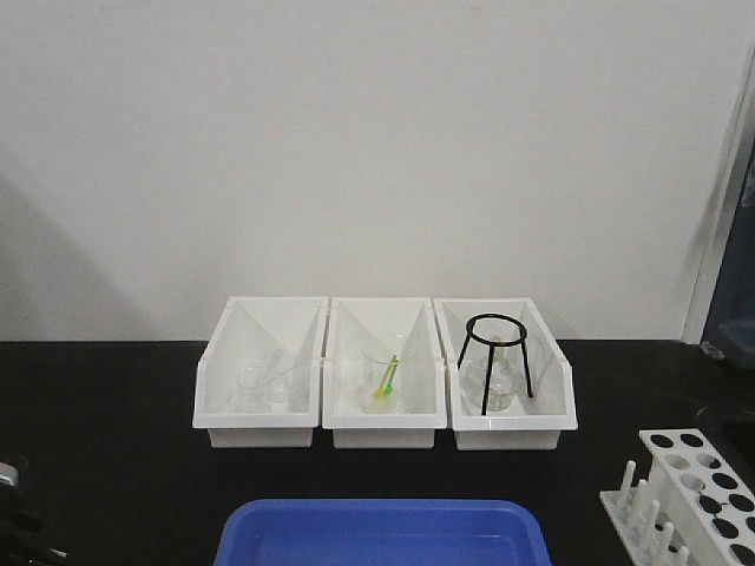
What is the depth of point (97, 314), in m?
0.98
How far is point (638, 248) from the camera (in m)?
0.95
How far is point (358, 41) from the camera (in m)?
0.81
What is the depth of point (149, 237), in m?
0.93
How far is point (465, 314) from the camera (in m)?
0.90
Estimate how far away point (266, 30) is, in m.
0.81
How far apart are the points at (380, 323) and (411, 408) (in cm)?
14.6
